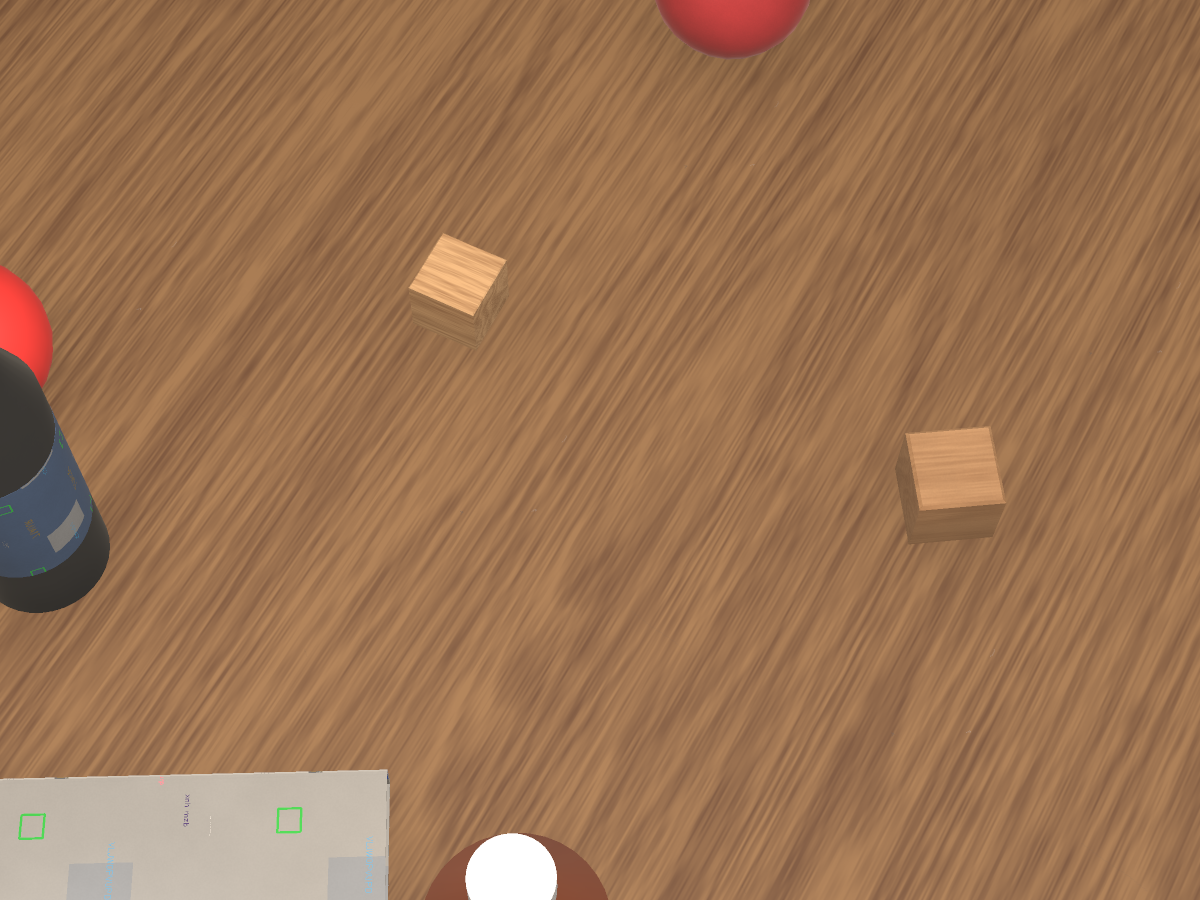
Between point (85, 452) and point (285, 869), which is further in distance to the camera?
point (85, 452)

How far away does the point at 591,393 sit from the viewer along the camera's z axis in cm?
102.1

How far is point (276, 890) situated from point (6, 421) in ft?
0.736

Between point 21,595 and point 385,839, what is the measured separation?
0.649 ft

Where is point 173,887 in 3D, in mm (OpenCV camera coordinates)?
(-177, 182, 895)

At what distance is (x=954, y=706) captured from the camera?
95.1 centimetres

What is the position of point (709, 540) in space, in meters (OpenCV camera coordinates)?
(0.050, 0.041, 0.986)

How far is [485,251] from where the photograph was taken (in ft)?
3.333

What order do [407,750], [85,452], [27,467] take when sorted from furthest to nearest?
[85,452], [407,750], [27,467]

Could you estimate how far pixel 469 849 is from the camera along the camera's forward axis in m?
0.768

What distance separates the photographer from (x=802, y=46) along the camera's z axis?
43.86 inches

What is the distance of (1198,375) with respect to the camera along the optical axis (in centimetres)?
102.8

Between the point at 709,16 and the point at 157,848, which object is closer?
the point at 157,848

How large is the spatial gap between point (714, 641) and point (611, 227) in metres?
0.224

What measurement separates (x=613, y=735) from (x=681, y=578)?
0.081 meters

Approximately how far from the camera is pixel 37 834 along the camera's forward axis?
0.905 metres

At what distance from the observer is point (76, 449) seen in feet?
3.297
